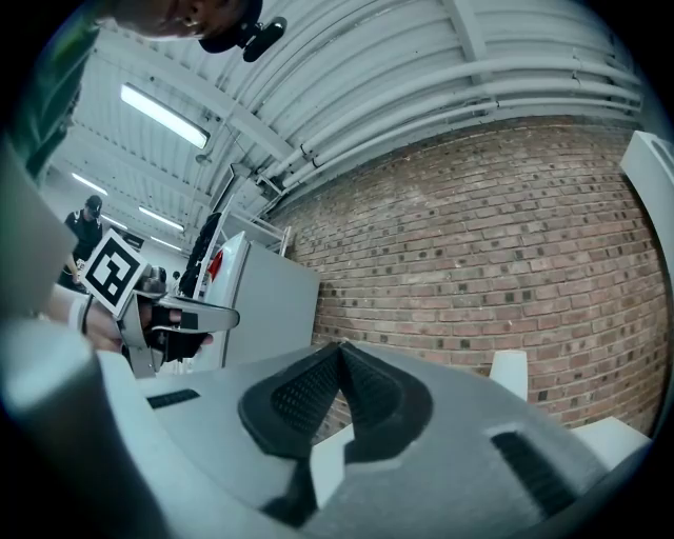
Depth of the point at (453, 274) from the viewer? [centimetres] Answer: 61.7 cm
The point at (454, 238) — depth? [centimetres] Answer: 65.5 cm
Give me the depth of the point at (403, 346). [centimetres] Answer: 64.4 cm
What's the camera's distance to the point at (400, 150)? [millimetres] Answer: 1047 mm
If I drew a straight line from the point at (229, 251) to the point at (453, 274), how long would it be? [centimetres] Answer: 102.1 cm
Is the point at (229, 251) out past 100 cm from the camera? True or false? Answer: False
